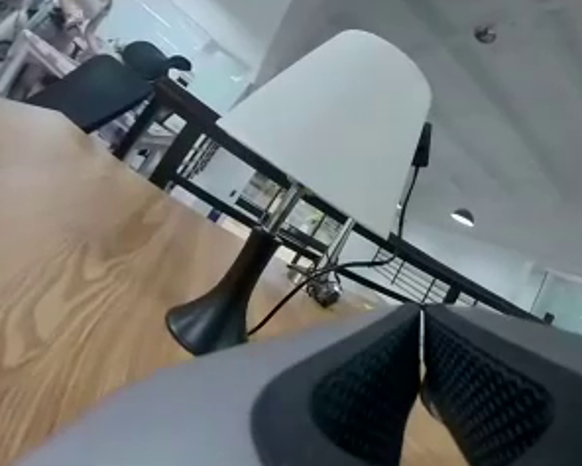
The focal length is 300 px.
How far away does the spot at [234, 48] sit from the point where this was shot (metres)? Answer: Around 5.37 meters.
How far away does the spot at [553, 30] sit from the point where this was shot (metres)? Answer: Around 1.57 meters.
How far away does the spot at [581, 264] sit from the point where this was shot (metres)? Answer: Around 3.87 meters.
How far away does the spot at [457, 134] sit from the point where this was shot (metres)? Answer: Around 4.49 meters.
